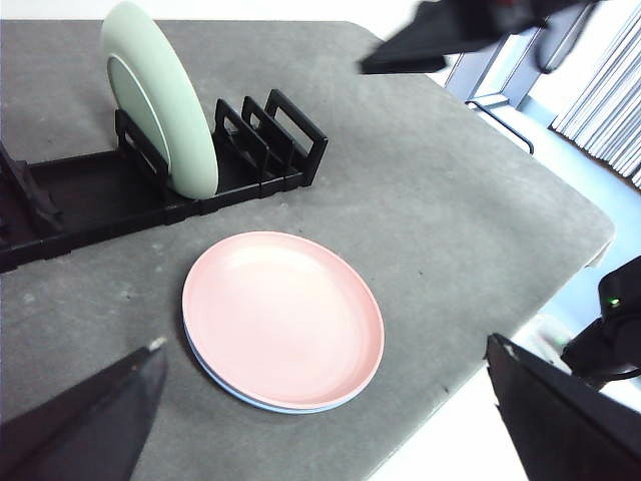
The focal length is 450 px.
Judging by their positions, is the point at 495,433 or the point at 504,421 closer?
the point at 504,421

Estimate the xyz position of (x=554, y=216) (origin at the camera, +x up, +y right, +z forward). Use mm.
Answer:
(43, 404, 817)

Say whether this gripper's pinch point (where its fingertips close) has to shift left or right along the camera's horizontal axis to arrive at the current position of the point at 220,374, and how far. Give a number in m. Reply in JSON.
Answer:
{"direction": "left", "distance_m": 0.090}

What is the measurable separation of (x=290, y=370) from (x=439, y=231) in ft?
1.121

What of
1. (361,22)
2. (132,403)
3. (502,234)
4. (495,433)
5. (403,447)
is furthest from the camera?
(361,22)

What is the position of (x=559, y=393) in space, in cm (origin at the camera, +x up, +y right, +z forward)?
(-3.0, 4.5, 8.9)

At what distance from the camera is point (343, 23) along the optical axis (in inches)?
44.56

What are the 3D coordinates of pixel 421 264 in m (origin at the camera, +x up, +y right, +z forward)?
(-0.031, 0.124, 0.607)

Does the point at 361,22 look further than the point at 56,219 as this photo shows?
Yes

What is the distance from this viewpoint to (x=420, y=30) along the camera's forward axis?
0.295 metres

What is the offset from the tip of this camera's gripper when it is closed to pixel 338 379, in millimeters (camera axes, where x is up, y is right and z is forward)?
(-101, 8, 306)

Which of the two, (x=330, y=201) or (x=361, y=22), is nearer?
(x=330, y=201)

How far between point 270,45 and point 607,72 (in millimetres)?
2996

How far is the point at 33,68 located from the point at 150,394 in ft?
2.204

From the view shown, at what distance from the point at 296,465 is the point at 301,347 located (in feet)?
0.351

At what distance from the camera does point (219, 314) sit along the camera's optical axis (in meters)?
0.440

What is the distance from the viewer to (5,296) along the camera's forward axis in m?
0.391

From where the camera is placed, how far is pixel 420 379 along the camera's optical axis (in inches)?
18.82

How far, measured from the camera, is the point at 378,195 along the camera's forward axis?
26.79 inches

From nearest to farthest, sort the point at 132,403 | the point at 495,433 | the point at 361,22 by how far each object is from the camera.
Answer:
the point at 132,403 < the point at 495,433 < the point at 361,22

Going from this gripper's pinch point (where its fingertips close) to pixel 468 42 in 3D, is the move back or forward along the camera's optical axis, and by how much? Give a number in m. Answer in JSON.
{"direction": "forward", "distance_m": 0.169}

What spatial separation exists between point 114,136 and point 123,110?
0.322 feet

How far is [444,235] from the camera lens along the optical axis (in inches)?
26.29

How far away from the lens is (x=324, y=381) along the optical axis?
0.425 meters

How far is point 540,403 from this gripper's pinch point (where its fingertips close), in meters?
0.052

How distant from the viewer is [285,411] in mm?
379
